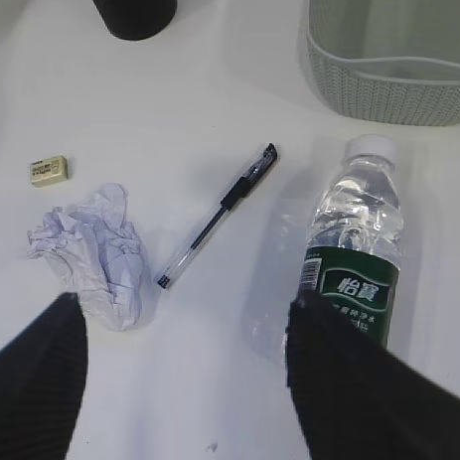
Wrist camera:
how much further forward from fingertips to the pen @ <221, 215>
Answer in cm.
26.0 cm
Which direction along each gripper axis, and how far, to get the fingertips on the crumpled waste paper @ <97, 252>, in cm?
6.0 cm left, 11.1 cm down, 21.7 cm forward
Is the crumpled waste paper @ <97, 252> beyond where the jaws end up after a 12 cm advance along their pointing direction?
Yes
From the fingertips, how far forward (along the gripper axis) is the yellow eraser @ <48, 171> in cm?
32.7 cm
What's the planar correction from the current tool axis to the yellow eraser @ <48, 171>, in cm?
11.9 cm left, 8.7 cm down
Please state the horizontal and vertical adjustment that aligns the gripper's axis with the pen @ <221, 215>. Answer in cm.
3.6 cm right, 10.2 cm down
